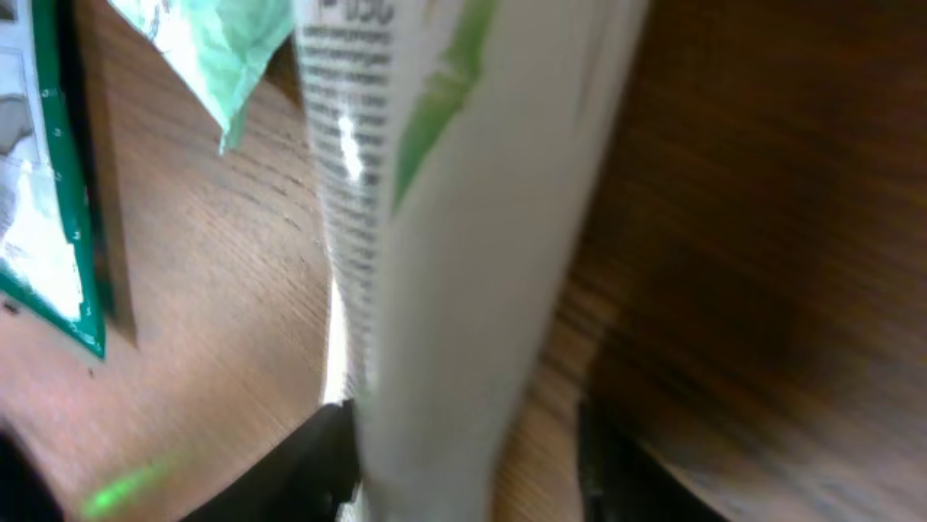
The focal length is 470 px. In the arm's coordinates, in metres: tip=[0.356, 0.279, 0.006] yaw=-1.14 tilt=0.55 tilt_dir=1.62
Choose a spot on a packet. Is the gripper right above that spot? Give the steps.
Packet: pixel (47, 244)
Where the gripper would land: (471, 419)
Error right in the image ≈ -0.192 m
Error up in the image ≈ 0.018 m
Image right, in the arm's axes = (cos(yaw), sin(yaw)) = (cos(-1.14), sin(-1.14)) = (0.418, -0.909)
Image up, in the arm's axes = (-sin(yaw), cos(yaw)) = (0.909, 0.418)
Move = error right * image right + error up * image up = -0.192 * (0.418, -0.909) + 0.018 * (0.909, 0.418) = (-0.064, 0.182) m
Goal = tip + move = (0.356, 0.279) + (-0.064, 0.182) = (0.292, 0.461) m
Distance to move = sqrt((-0.064)^2 + 0.182^2) = 0.193 m
Lined up (within 0.02 m)? 0.193 >= 0.02, so no
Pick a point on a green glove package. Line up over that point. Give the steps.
Green glove package: pixel (217, 36)
Where the gripper would land: (471, 419)
Error right in the image ≈ -0.056 m
Error up in the image ≈ 0.079 m
Image right, in the arm's axes = (cos(yaw), sin(yaw)) = (cos(-1.14), sin(-1.14)) = (0.418, -0.909)
Image up, in the arm's axes = (-sin(yaw), cos(yaw)) = (0.909, 0.418)
Move = error right * image right + error up * image up = -0.056 * (0.418, -0.909) + 0.079 * (0.909, 0.418) = (0.048, 0.084) m
Goal = tip + move = (0.356, 0.279) + (0.048, 0.084) = (0.404, 0.363) m
Distance to move = sqrt(0.048^2 + 0.084^2) = 0.097 m
Already lined up (within 0.02 m)? 0.097 >= 0.02, so no
